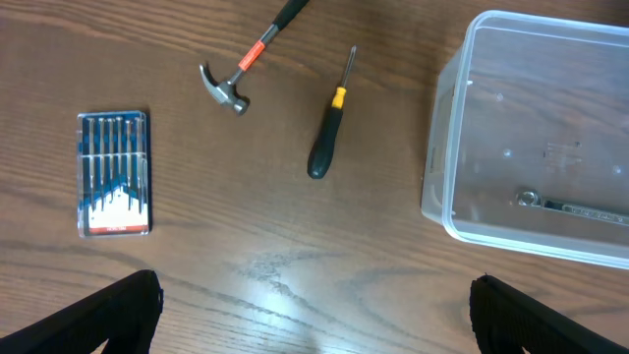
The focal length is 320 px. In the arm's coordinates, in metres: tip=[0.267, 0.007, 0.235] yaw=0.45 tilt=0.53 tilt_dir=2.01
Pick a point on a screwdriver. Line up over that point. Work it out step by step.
Screwdriver: at (319, 161)
Spot straight below the gripper: (314, 225)
Offset right in the image ≈ 0.004 m
Offset up in the image ≈ 0.067 m
Image right, in the arm's axes = (cos(yaw), sin(yaw)) = (cos(0.45), sin(0.45)) = (0.900, 0.435)
Image up, in the arm's axes = (-sin(yaw), cos(yaw)) = (-0.435, 0.900)
Move = offset right × image right + offset up × image up = 0.004 × (0.900, 0.435) + 0.067 × (-0.435, 0.900) = (-0.026, 0.062) m
New position = tip + move = (0.267, 0.007) + (-0.026, 0.062) = (0.241, 0.069) m
Distance to move = √((-0.026)² + 0.062²) = 0.067 m
Already lined up (within 0.02 m)? 0.067 ≥ 0.02, so no
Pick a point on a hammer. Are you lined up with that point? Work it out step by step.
Hammer: at (221, 89)
Spot straight below the gripper: (314, 225)
Offset right in the image ≈ -0.101 m
Offset up in the image ≈ 0.144 m
Image right, in the arm's axes = (cos(yaw), sin(yaw)) = (cos(0.45), sin(0.45)) = (0.900, 0.435)
Image up, in the arm's axes = (-sin(yaw), cos(yaw)) = (-0.435, 0.900)
Move = offset right × image right + offset up × image up = -0.101 × (0.900, 0.435) + 0.144 × (-0.435, 0.900) = (-0.154, 0.086) m
New position = tip + move = (0.267, 0.007) + (-0.154, 0.086) = (0.113, 0.093) m
Distance to move = √((-0.154)² + 0.086²) = 0.176 m
Lined up (within 0.02 m)? 0.176 ≥ 0.02, so no
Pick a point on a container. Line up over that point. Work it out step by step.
Container: at (527, 175)
Spot straight below the gripper: (314, 225)
Offset right in the image ≈ 0.229 m
Offset up in the image ≈ 0.055 m
Image right, in the arm's axes = (cos(yaw), sin(yaw)) = (cos(0.45), sin(0.45)) = (0.900, 0.435)
Image up, in the arm's axes = (-sin(yaw), cos(yaw)) = (-0.435, 0.900)
Move = offset right × image right + offset up × image up = 0.229 × (0.900, 0.435) + 0.055 × (-0.435, 0.900) = (0.182, 0.149) m
New position = tip + move = (0.267, 0.007) + (0.182, 0.149) = (0.449, 0.156) m
Distance to move = √(0.182² + 0.149²) = 0.235 m
Already lined up (within 0.02 m)? 0.235 ≥ 0.02, so no
